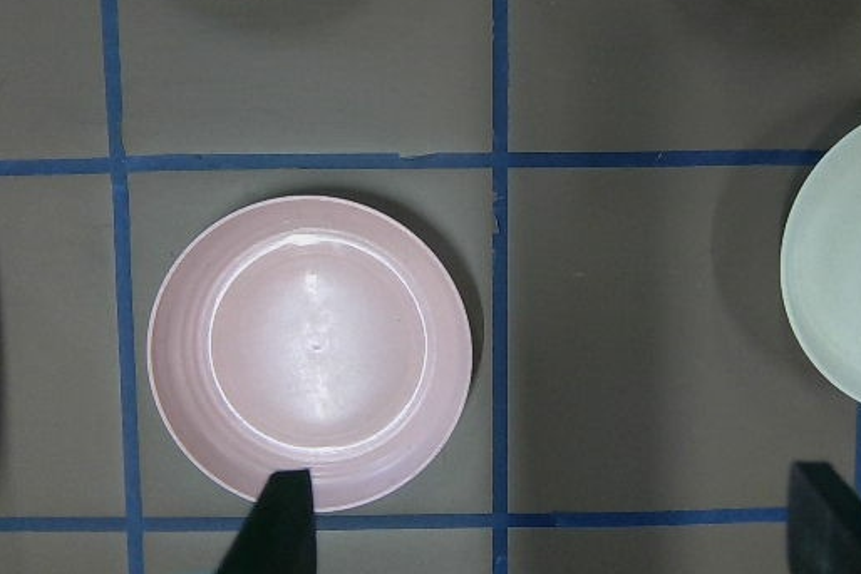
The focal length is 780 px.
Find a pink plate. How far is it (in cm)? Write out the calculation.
Pixel: (310, 345)
Edges: (149, 326), (469, 376)
Apparent size = √((469 − 149)² + (376 − 326)²) = 324 px
Real size ≈ 20.7 cm
Depth = focal length × real size ÷ apparent size = 780 × 20.7 ÷ 324 = 49.8 cm
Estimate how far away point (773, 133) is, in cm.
50.0
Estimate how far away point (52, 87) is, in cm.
49.3
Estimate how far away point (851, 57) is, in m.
0.494
